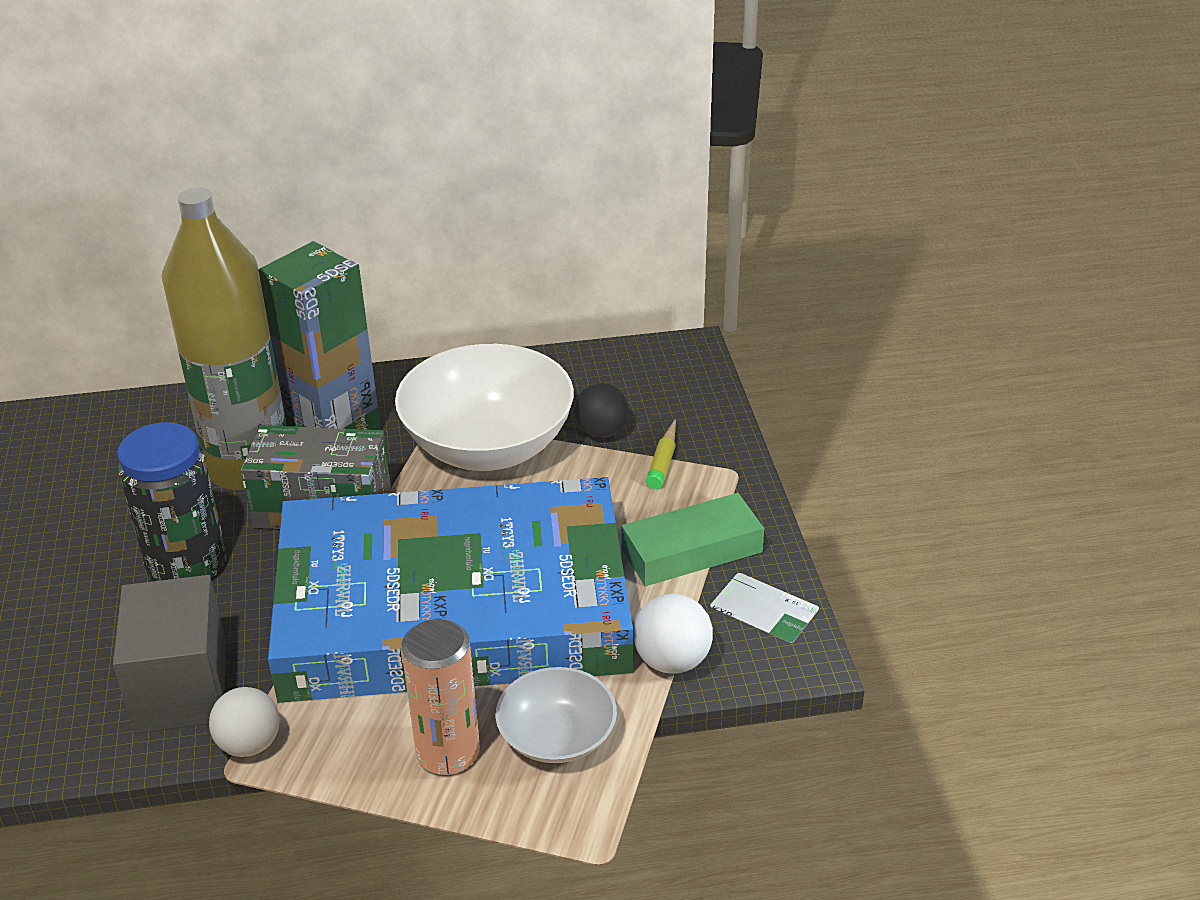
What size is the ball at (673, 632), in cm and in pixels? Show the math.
True size: about 6.7 cm
Edges: (673, 594), (673, 673)
Size in the image = 673 - 594 = 79 px
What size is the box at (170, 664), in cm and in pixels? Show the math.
True size: about 12.3 cm
Edges: (160, 581), (178, 726)
Size in the image = sqrt((178 - 160)^2 + (726 - 581)^2) = 146 px
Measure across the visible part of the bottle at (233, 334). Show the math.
True size: about 8.5 cm
Edges: (178, 347), (268, 327)
Size in the image = sqrt((268 - 178)^2 + (347 - 327)^2) = 92 px
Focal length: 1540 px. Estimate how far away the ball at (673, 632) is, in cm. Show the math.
Depth = focal length * true size / size in the image = 1540 * 6.7 / 79 = 130.6 cm
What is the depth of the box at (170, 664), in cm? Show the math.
Depth = focal length * true size / size in the image = 1540 * 12.3 / 146 = 129.7 cm
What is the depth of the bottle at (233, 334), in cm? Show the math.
Depth = focal length * true size / size in the image = 1540 * 8.5 / 92 = 142.3 cm
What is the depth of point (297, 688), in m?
1.311
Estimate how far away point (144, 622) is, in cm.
128.1
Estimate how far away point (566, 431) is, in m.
1.612
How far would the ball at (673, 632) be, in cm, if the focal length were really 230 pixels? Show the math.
Depth = focal length * true size / size in the image = 230 * 6.7 / 79 = 19.5 cm
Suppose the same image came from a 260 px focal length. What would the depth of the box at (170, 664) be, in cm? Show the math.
Depth = focal length * true size / size in the image = 260 * 12.3 / 146 = 21.9 cm
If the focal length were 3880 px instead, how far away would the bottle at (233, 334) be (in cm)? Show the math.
Depth = focal length * true size / size in the image = 3880 * 8.5 / 92 = 358.5 cm
